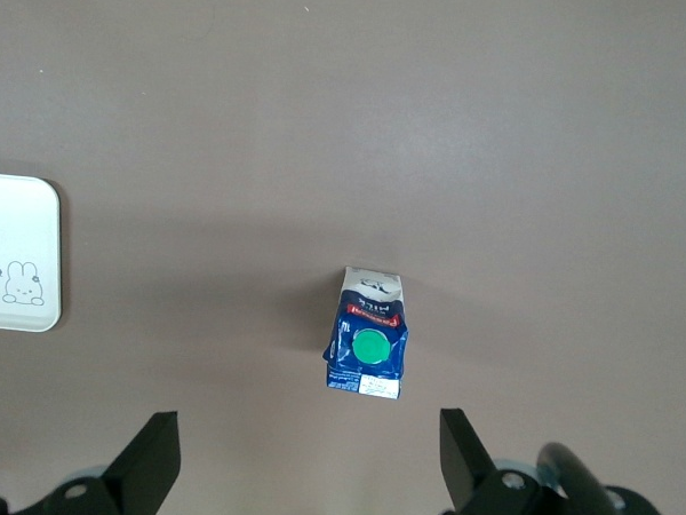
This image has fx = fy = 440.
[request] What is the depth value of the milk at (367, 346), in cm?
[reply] 41.6 cm
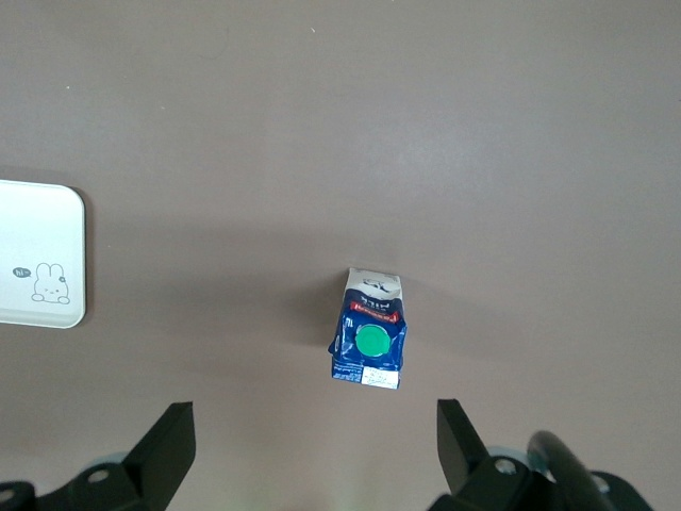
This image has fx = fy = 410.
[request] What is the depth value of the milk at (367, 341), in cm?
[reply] 42.0 cm
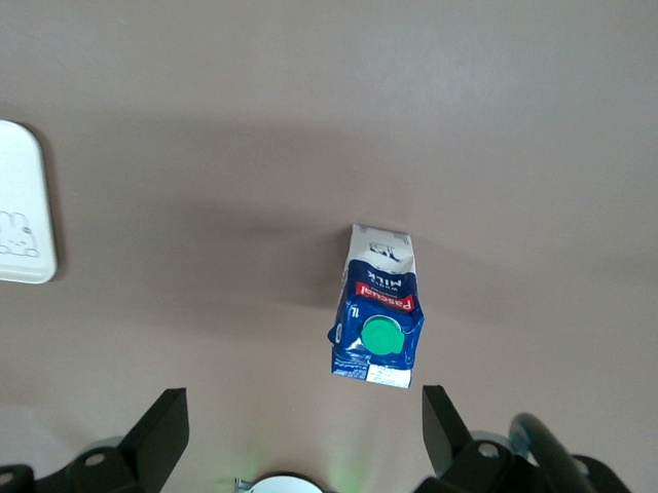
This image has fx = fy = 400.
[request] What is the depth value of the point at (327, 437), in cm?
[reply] 63.8 cm
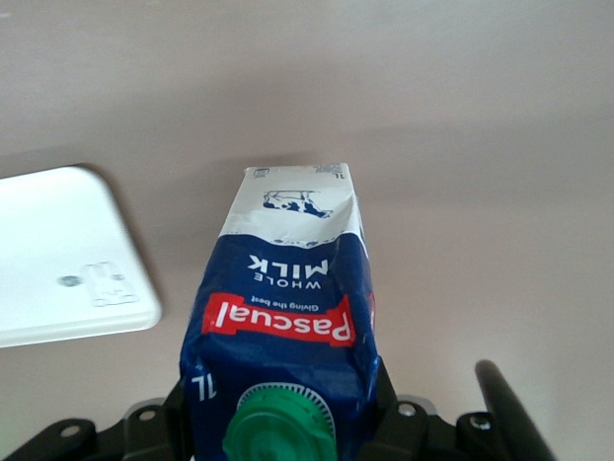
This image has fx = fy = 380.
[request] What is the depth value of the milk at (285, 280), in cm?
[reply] 15.7 cm
